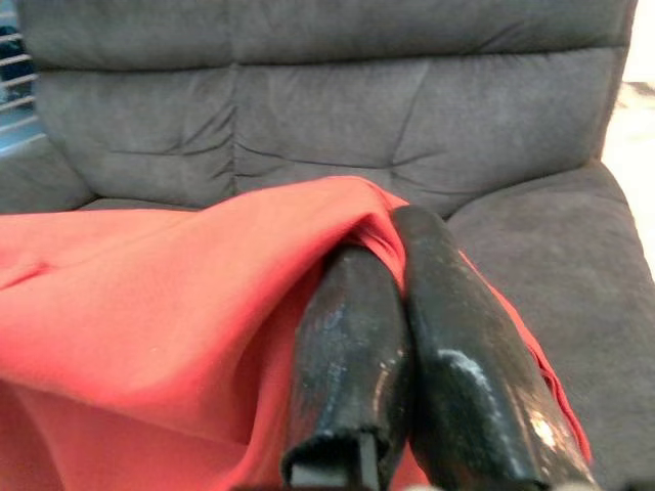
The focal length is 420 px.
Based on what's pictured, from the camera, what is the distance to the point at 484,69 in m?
0.662

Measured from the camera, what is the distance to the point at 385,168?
0.767 m

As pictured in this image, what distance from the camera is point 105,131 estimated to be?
1.031 m

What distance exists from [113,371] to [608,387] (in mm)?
409

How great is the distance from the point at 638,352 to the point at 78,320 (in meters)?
0.462

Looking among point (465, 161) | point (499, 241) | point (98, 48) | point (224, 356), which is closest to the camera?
point (224, 356)

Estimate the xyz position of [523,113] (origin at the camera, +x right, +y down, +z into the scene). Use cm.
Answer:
(30.9, -19.8, 64.8)

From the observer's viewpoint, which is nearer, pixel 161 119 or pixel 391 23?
pixel 391 23

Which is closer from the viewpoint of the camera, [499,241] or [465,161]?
[499,241]

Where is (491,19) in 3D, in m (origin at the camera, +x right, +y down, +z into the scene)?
(0.249, -0.331, 0.624)

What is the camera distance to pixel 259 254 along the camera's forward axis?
70 millimetres

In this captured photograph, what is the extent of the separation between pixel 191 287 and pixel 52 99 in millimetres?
1282

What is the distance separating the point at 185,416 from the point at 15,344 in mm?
41

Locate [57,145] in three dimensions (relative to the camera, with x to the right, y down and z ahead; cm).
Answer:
(-72.3, -25.1, 111.0)

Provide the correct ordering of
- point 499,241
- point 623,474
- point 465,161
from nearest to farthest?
1. point 623,474
2. point 499,241
3. point 465,161

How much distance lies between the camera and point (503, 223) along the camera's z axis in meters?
0.605

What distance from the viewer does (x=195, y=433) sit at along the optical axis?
75 mm

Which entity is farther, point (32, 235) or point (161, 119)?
point (161, 119)

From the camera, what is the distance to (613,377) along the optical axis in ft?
1.185

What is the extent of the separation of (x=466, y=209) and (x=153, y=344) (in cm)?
68.6

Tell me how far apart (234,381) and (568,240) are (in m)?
0.565

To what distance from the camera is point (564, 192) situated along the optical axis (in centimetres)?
63.6

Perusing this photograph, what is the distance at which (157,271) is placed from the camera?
0.079 metres
